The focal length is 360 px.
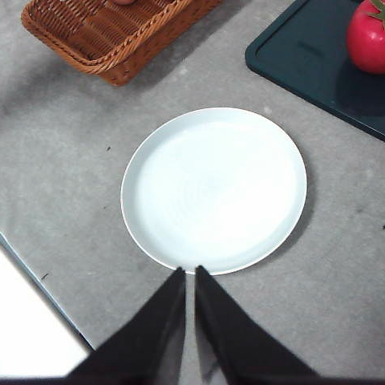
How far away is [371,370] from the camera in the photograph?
279mm

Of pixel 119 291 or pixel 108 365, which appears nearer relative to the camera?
pixel 108 365

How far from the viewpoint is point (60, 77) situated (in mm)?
497

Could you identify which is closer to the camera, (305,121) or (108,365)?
(108,365)

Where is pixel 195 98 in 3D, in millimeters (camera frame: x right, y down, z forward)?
(4, -113, 432)

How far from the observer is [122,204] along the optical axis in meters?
0.368

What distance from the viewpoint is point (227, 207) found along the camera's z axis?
14.11 inches

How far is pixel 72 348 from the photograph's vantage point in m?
0.333

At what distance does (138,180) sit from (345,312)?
23.2 centimetres

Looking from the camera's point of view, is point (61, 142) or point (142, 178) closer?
point (142, 178)

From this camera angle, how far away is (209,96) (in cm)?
42.9

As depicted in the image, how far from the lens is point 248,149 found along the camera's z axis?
1.253 feet

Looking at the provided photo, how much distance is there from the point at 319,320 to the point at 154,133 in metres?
0.246

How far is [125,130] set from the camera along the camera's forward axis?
1.421ft

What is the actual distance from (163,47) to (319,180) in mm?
265

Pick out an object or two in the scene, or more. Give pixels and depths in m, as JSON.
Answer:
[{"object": "plate", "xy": [166, 144], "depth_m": 0.403}, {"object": "tray", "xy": [302, 56], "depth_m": 0.421}]

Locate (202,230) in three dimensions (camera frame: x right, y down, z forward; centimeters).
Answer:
(1.0, 3.7, 35.3)

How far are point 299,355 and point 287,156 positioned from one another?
0.181m
